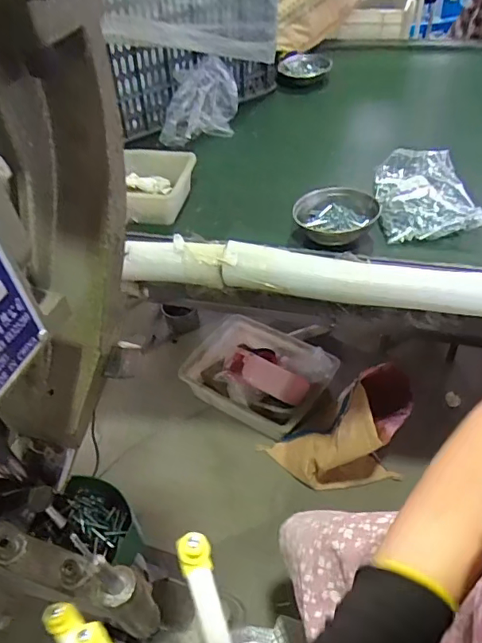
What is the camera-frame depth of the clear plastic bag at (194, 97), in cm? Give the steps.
Edges: (205, 56), (205, 135)
Physical span parallel to the image plane ≈ 18.4 cm
Span in the image = 135 - 56 = 79 px
Focal length ≈ 500 px
Distance from the camera = focal length * physical span / span in the image = 500 * 18.4 / 79 = 116.5 cm
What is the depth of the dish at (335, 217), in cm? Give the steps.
Edges: (292, 216), (379, 216)
Physical span parallel to the image plane ≈ 15.9 cm
Span in the image = 379 - 292 = 87 px
Distance from the camera = focal length * physical span / span in the image = 500 * 15.9 / 87 = 91.4 cm
